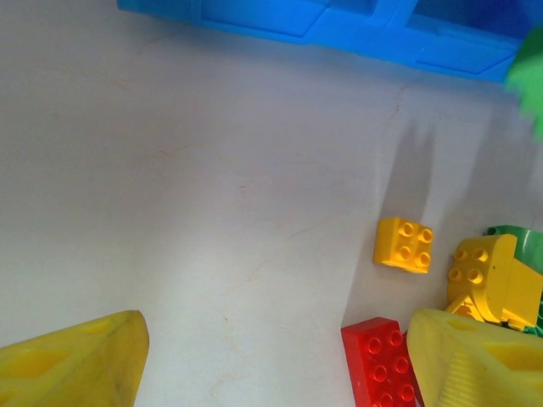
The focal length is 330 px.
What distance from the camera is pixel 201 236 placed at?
19.9 centimetres

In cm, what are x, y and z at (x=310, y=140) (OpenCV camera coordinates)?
(2.7, -4.4, 23.4)

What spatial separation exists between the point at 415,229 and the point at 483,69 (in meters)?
0.139

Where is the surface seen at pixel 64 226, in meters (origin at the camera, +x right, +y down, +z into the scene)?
(-0.111, 0.013, 0.176)

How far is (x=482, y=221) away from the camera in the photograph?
27.2 cm

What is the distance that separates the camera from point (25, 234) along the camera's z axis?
170 mm

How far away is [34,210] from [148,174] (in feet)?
0.197

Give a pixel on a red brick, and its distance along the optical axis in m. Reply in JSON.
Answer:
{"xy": [379, 360], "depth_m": 0.200}

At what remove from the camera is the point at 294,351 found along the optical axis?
20.4 centimetres

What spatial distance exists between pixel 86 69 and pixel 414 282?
0.842 feet

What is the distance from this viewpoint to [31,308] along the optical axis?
16.6cm

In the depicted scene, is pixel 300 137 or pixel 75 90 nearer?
pixel 75 90

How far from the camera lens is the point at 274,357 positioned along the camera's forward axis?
7.87 inches

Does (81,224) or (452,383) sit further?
(81,224)

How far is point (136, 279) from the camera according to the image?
18.3 cm

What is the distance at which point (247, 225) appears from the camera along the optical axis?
209mm

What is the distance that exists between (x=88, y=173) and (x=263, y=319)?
0.431 ft

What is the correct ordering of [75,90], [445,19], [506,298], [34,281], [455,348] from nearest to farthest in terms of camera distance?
1. [455,348]
2. [34,281]
3. [75,90]
4. [506,298]
5. [445,19]
